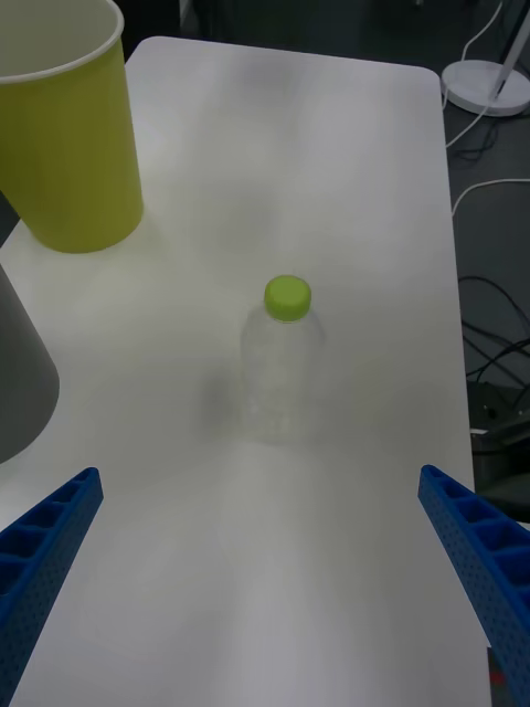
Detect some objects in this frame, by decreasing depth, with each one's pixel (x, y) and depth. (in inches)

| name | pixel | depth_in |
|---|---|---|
| white round stand base | [469, 83] | 84.6 |
| black cable | [470, 156] | 75.8 |
| black cable | [494, 337] | 55.5 |
| yellow-green bucket | [69, 169] | 18.1 |
| clear plastic bottle | [282, 343] | 11.8 |

